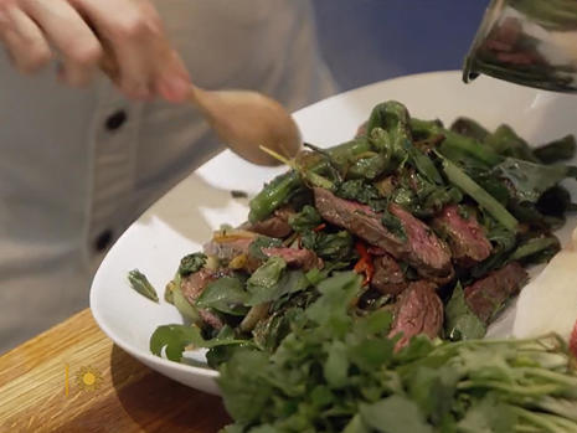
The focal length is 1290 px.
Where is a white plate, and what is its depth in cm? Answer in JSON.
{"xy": [325, 130], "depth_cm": 88.8}
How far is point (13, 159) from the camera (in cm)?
88.3
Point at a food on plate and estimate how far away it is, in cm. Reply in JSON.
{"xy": [384, 235], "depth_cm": 73.8}
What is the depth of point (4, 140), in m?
0.874
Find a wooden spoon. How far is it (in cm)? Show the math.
Position in the image: (241, 122)
Edge pixels: (102, 60), (300, 147)
Span in pixels = sqrt((300 - 102)^2 + (147 - 60)^2) = 216 px
Physical span: about 13.4 cm
Depth = focal length * physical span / span in pixels = 1290 * 13.4 / 216 = 80.0 cm
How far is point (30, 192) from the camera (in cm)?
90.2
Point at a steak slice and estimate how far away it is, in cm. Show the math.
Position in the image: (389, 241)
Edge pixels: (315, 195), (453, 268)
Span in pixels = sqrt((453 - 315)^2 + (268 - 195)^2) = 156 px
Physical span: about 8.9 cm
Depth = focal length * physical span / span in pixels = 1290 * 8.9 / 156 = 73.6 cm
